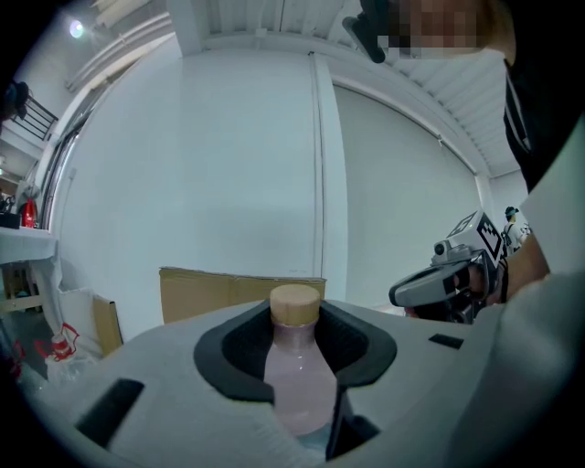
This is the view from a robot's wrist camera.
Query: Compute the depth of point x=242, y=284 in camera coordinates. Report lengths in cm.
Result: 42.7 cm
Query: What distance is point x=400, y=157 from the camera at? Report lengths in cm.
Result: 89.6 cm
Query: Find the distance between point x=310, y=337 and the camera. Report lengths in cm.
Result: 9.4 cm
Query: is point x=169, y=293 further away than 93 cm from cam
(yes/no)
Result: no
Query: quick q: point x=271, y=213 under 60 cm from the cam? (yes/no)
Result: yes
